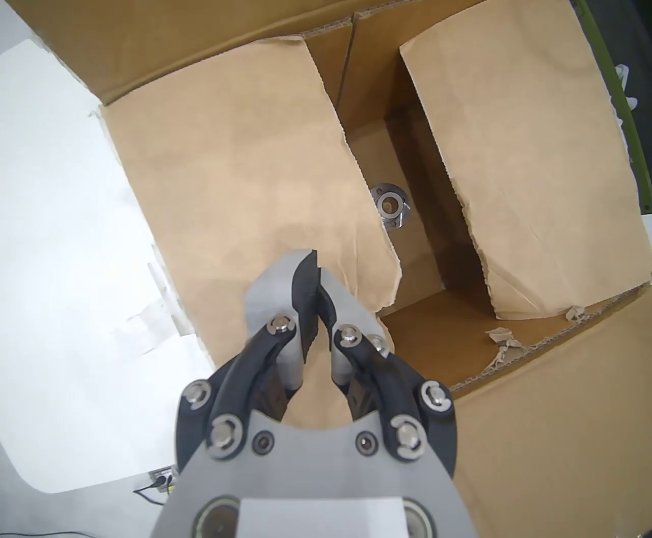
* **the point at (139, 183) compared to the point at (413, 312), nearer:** the point at (139, 183)
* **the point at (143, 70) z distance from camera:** 12.0 cm
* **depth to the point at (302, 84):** 12.6 cm
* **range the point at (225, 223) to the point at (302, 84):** 8.5 cm
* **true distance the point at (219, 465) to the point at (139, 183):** 13.5 cm
